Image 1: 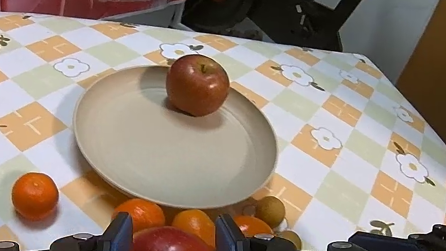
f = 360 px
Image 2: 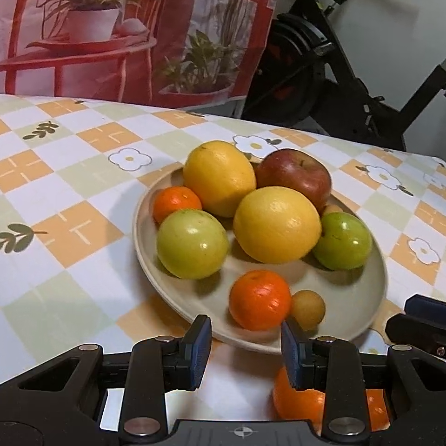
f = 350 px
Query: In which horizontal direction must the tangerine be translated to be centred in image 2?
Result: Left.
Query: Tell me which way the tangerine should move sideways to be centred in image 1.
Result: Right.
